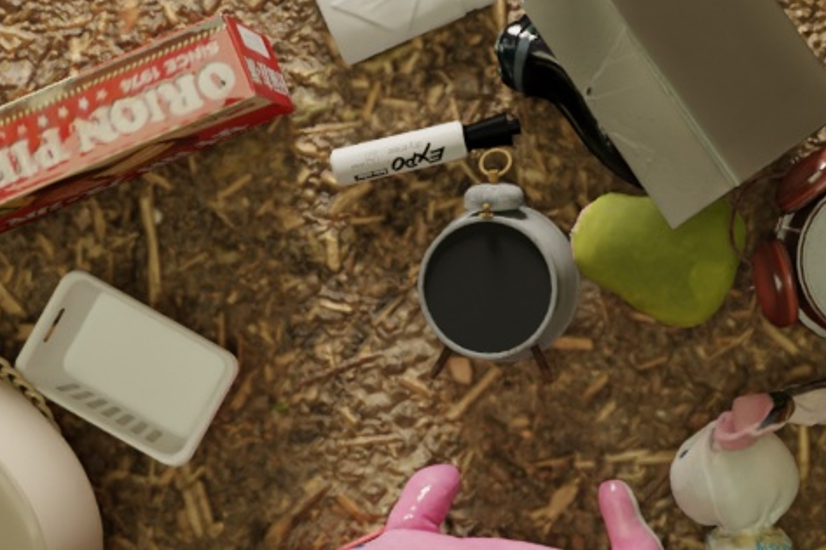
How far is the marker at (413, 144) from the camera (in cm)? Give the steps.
Edge pixels: (331, 169), (520, 126)
Physical size across the view ≈ 12.8 cm
Size in the image = sqrt((520 - 331)^2 + (169 - 126)^2) = 194 px
Focal length ≈ 1600 px
Distance from the camera = focal length * physical size / size in the image = 1600 * 12.8 / 194 = 105.6 cm
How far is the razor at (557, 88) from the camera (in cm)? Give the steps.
Edge pixels: (517, 18), (637, 188)
Physical size across the view ≈ 13.6 cm
Size in the image = sqrt((637 - 517)^2 + (188 - 18)^2) = 208 px
Distance from the camera = focal length * physical size / size in the image = 1600 * 13.6 / 208 = 104.6 cm
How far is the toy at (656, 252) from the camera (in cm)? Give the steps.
Edge pixels: (569, 235), (744, 235)
Physical size across the view ≈ 11.2 cm
Size in the image = 744 - 569 = 175 px
Distance from the camera = focal length * physical size / size in the image = 1600 * 11.2 / 175 = 102.4 cm
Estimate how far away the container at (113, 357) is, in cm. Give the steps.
Edge pixels: (38, 319), (214, 417)
Physical size across the view ≈ 13.1 cm
Size in the image = sqrt((214 - 38)^2 + (417 - 319)^2) = 201 px
Distance from the camera = focal length * physical size / size in the image = 1600 * 13.1 / 201 = 104.3 cm
